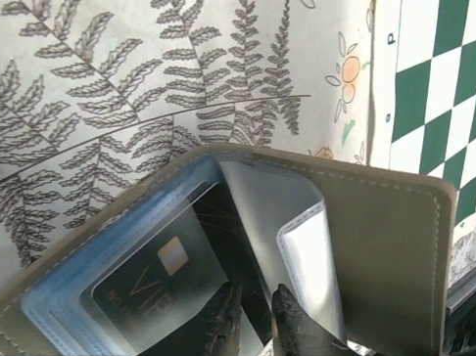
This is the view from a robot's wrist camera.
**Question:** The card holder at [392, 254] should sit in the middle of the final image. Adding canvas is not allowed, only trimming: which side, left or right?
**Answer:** Left.

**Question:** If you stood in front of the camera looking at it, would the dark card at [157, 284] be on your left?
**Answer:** No.

